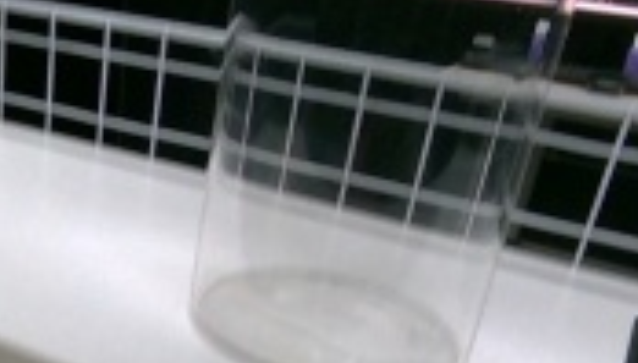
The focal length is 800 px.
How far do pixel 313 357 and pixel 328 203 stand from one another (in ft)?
0.100

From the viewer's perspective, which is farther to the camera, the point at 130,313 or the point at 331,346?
the point at 130,313

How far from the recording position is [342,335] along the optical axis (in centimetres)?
15.5

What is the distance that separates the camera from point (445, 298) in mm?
159

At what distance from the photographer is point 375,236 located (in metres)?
0.152

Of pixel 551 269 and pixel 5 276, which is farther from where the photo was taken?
pixel 551 269

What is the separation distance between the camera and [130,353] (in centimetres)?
15.8

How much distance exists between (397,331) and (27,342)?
0.074 m

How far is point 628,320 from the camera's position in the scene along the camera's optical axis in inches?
9.24

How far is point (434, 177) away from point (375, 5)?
3.2 cm

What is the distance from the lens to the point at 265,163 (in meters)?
0.156

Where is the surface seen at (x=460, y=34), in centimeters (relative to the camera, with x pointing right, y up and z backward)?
(2.2, 2.4, -14.4)

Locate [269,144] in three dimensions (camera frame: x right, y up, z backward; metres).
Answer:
(-0.010, 0.007, -0.155)

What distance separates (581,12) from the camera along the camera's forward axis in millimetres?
1723

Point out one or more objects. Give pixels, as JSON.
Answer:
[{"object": "clear jar", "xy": [342, 210]}]

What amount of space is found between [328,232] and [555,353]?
8.1cm

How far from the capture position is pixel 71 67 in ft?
4.909

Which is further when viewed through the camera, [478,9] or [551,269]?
[551,269]
